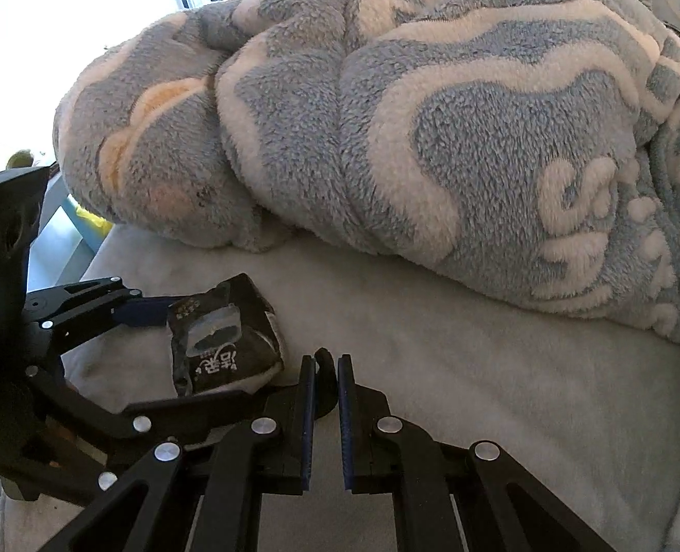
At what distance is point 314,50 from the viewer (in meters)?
0.128

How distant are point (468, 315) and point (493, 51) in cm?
12.9

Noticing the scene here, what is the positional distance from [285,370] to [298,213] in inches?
2.96

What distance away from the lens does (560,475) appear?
0.093 metres

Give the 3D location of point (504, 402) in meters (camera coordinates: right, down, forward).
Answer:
(0.075, 0.057, 0.122)

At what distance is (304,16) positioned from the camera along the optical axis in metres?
0.121

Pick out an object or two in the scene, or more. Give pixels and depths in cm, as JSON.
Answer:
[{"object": "blanket", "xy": [430, 130], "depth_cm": 10.7}, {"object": "pack", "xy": [224, 341], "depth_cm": 12.8}]

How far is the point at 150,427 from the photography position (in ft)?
0.283

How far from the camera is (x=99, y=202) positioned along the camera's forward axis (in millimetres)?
150

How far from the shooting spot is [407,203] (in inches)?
4.62

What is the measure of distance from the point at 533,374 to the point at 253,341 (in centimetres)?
13.1

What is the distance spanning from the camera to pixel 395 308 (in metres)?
0.160

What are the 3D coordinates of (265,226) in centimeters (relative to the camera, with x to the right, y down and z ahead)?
(-4.5, -3.0, 18.7)

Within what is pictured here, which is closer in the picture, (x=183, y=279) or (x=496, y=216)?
(x=496, y=216)

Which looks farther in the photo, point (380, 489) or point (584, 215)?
point (584, 215)

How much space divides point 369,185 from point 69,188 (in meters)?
0.188

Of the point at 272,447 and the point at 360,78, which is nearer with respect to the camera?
the point at 272,447

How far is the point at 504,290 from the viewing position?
0.444ft
